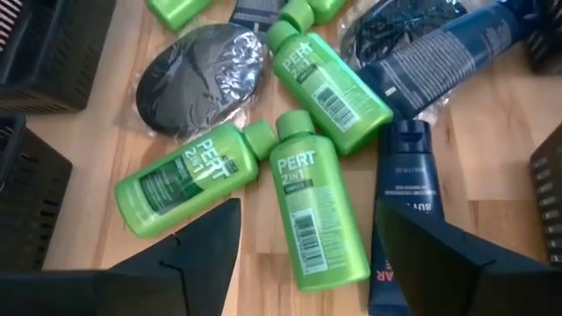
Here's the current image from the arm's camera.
Operator: what length is the bright green plastic shampoo bottle seen at (318, 211)
Tell me briefly.
Robot: 8.5 centimeters end to end.
Operator: Depth to the bright green plastic shampoo bottle seen at (318, 211), please. Tell me briefly.
Robot: Estimated at 14.7 centimeters.
Operator: Wider than 6 centimeters? I mean the bright green plastic shampoo bottle seen at (318, 211). Write 1 for yes and 0 for no.
Robot: 0
